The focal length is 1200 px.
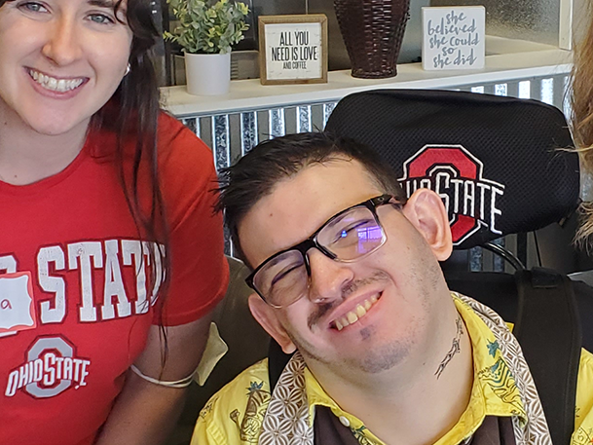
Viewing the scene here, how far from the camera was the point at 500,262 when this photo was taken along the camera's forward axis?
94.9 inches

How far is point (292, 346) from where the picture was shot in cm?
134

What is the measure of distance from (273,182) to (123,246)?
0.26 metres

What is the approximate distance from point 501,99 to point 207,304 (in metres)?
0.49

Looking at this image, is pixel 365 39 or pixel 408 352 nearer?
pixel 408 352

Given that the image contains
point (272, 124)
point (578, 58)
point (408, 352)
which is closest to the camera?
point (408, 352)

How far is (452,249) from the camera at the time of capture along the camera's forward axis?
1.50 m

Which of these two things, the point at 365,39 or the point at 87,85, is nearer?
the point at 87,85

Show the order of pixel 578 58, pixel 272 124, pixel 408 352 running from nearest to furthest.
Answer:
1. pixel 408 352
2. pixel 578 58
3. pixel 272 124

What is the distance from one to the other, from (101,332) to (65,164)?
21 cm

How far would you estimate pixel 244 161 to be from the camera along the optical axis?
4.36 feet

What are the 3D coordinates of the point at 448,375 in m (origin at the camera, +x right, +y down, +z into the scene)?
(0.17, 0.17, 1.34)

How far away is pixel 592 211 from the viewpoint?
157 centimetres

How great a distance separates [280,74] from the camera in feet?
8.14

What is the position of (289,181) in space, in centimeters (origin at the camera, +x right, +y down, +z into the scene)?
(-1, -4, 130)

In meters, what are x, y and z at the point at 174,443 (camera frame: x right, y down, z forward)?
(-0.17, 0.30, 1.64)

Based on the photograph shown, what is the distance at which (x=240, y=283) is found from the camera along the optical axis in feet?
5.46

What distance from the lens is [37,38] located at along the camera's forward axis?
1.31 metres

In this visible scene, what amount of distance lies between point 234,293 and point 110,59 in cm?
45

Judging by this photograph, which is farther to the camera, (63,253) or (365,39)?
(365,39)

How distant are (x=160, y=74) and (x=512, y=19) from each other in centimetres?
168

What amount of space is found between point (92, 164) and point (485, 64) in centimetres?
142

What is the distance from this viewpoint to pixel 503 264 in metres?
2.32
